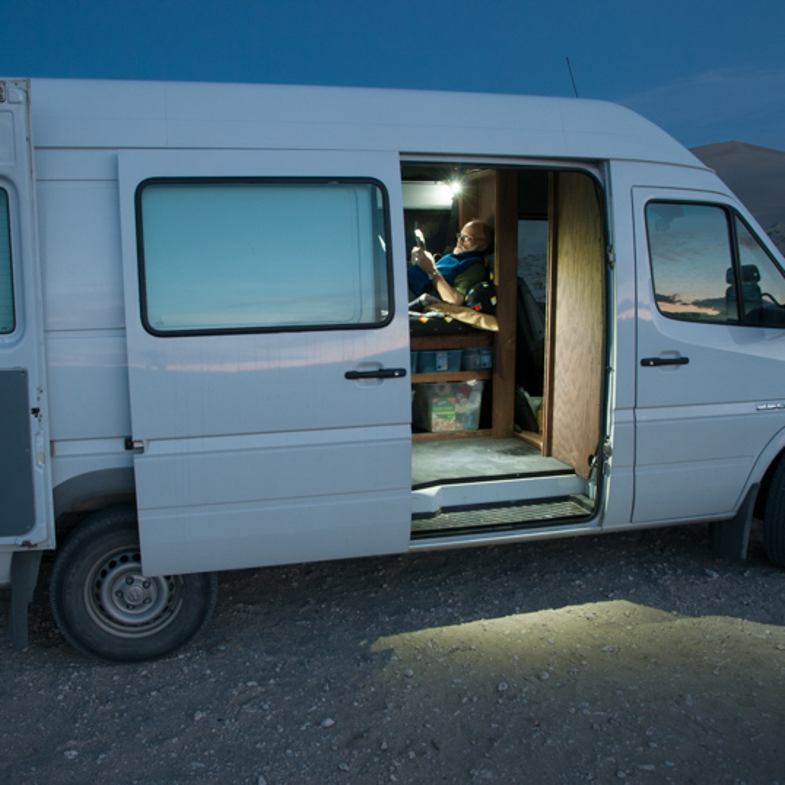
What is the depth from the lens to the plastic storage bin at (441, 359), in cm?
601.2
